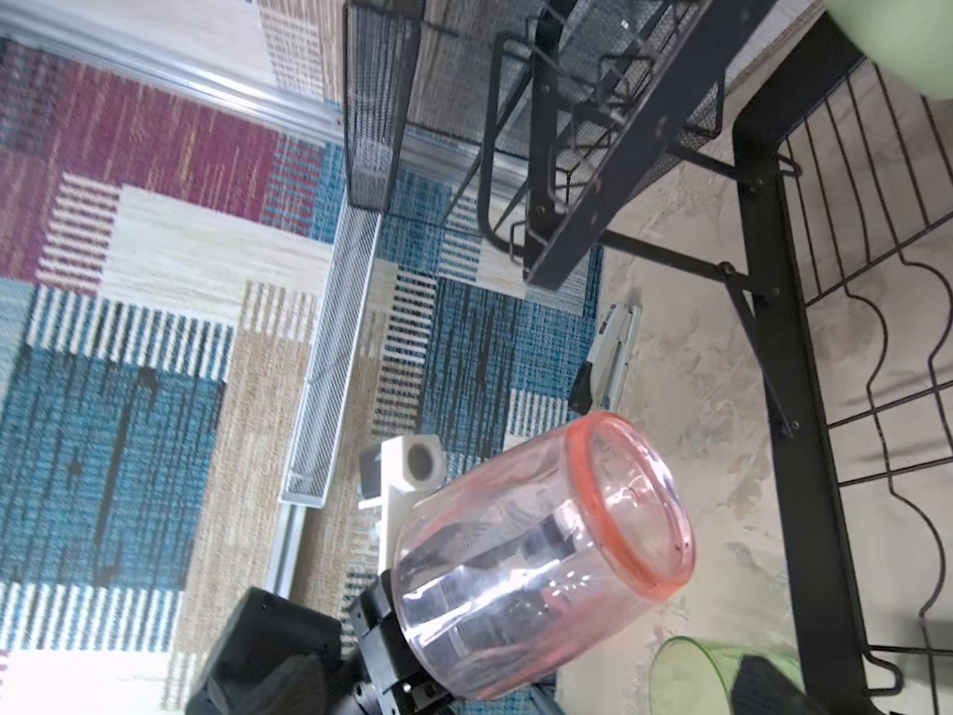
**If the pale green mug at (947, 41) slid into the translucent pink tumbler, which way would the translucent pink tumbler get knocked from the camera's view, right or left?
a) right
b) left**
b

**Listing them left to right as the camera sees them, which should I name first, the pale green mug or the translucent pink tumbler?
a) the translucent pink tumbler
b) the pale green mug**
a

